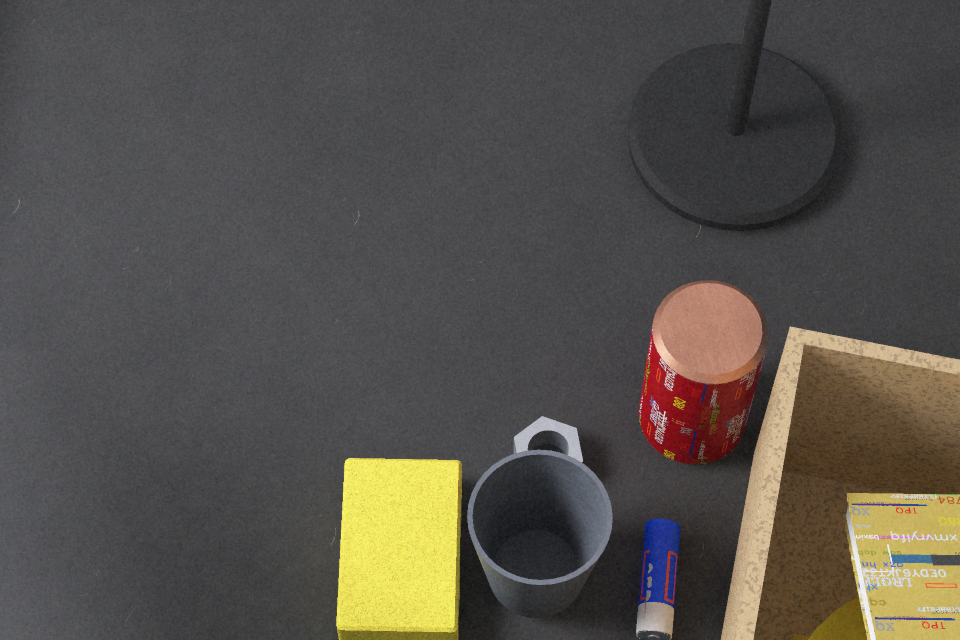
Relative to the camera, the cup seen at (539, 529) sits at a depth of 1.3 m.
The distance from the camera to the can seen at (702, 371) is 1.2 m.
The distance between the lens and the surface at (84, 285) is 1.4 m.
The depth of the battery seen at (658, 580) is 1.3 m.
The distance between the lens and the surface at (551, 498) is 1.3 m.
